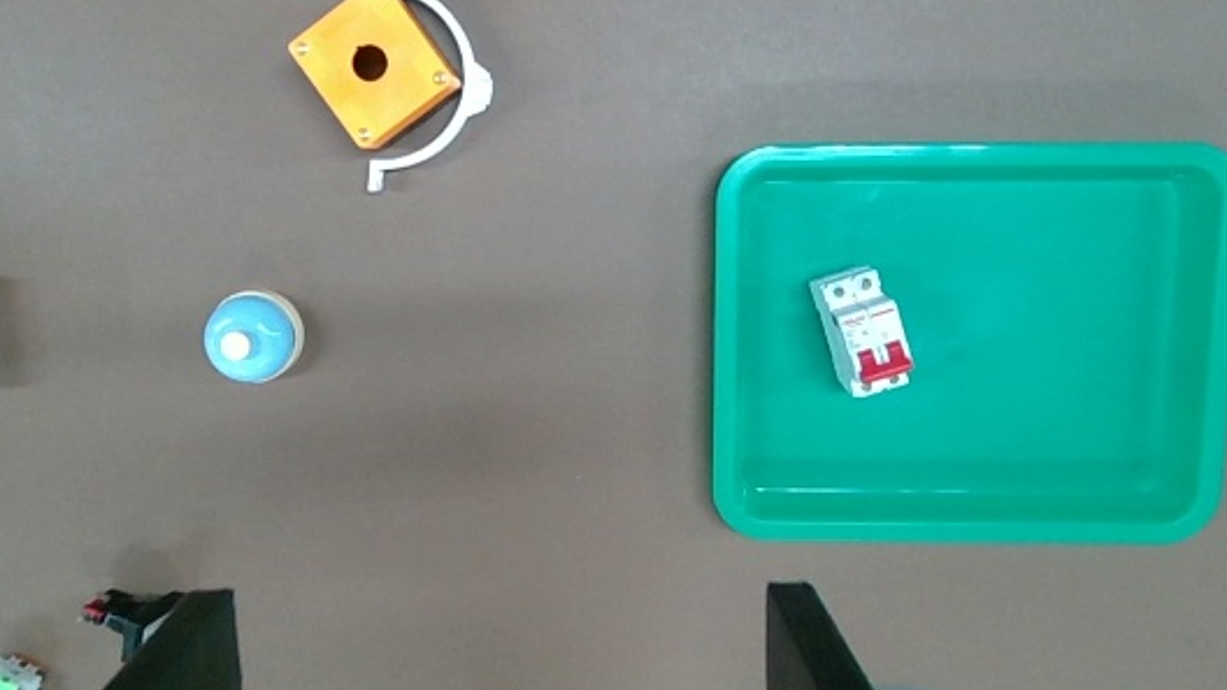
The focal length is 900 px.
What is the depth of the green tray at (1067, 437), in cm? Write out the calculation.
True size ≈ 26.1 cm
Edge pixels: (975, 542), (980, 145)
Size in the image = √((980 − 975)² + (542 − 145)²) = 397 px
Distance from the camera = focal length × true size / size in the image = 900 × 26.1 / 397 = 59.2 cm
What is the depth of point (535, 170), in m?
0.607
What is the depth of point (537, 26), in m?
0.594
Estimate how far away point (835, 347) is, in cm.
57.5
